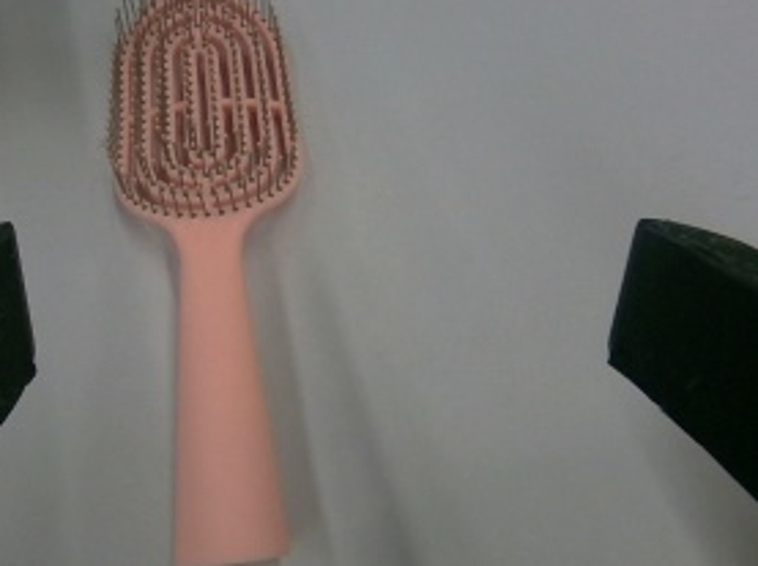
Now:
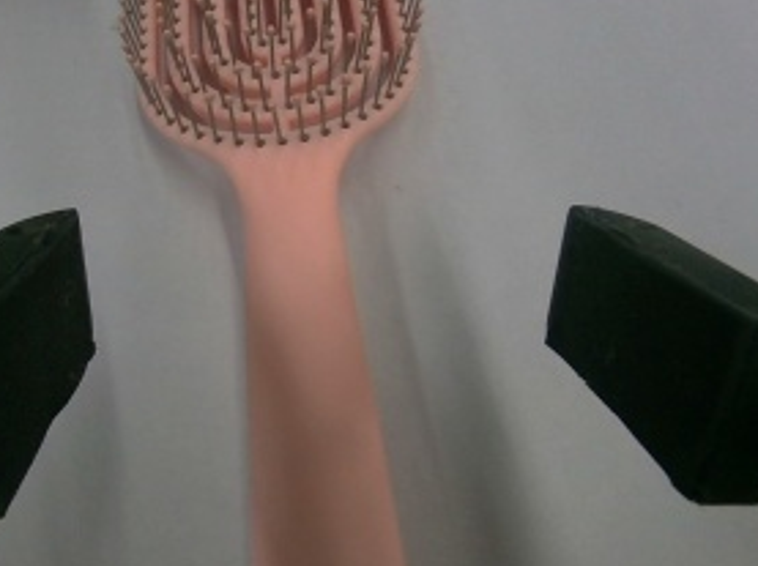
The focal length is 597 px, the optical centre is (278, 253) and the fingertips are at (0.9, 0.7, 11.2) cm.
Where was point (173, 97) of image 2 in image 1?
[139, 188]
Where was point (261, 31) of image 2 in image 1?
[197, 148]
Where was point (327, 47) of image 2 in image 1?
[240, 159]
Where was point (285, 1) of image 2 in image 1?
[214, 130]
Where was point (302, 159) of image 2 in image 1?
[219, 225]
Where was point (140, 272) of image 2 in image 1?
[109, 309]
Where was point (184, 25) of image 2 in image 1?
[148, 144]
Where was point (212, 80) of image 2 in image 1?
[164, 178]
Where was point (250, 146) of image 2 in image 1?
[186, 217]
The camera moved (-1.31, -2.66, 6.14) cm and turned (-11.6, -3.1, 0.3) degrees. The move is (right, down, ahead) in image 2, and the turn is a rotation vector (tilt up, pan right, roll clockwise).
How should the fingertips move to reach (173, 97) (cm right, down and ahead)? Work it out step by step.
Match in image 1: (139, 188)
Lens distortion: small
Corrected for the turn = (139, 188) rotated by (11.6, 3.1, -0.3) degrees = (167, 63)
Shift in y = 63 - 97 = -34 px
Pixels from centre = 63 - 253 = -190 px
Depth = (focal length · move down - pixels from centre · move ahead) / shift = (597 · (-2.66) - (-190) · 6.14) / (-34) = (-1588.02 - (-1166.6)) / (-34) = -421.42 / (-34) = 12.4 cm
Right of the camera = (x - centre x) · depth / focal length = (173 - 278) · 12.4 / 597 = -2.2 cm
Down from the camera = (y - centre y) · depth / focal length = (97 - 253) · 12.4 / 597 = -3.2 cm
From the fingertips = (right, down, depth) - fingertips = (-2.2, -3.2, 12.4) - (0.9, 0.7, 11.2) = (-3.1, -3.9, 1.2) cm
Between the fingers? no
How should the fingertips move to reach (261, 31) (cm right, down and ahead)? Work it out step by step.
Match in image 1: (197, 148)
Lens distortion: small
Corrected for the turn = (197, 148) rotated by (11.6, 3.1, -0.3) degrees = (225, 18)
Shift in x = 225 - 261 = -36 px
Pixels from centre = 225 - 278 = -53 px
Depth = (focal length · move right - pixels from centre · move ahead) / shift = (597 · (-1.31) - (-53) · 6.14) / (-36) = (-782.07 - (-325.42)) / (-36) = -456.65 / (-36) = 12.7 cm
Right of the camera = (x - centre x) · depth / focal length = (261 - 278) · 12.7 / 597 = -0.4 cm
Down from the camera = (y - centre y) · depth / focal length = (31 - 253) · 12.7 / 597 = -4.7 cm
From the fingertips = (right, down, depth) - fingertips = (-0.4, -4.7, 12.7) - (0.9, 0.7, 11.2) = (-1.3, -5.4, 1.5) cm
Between the fingers? no
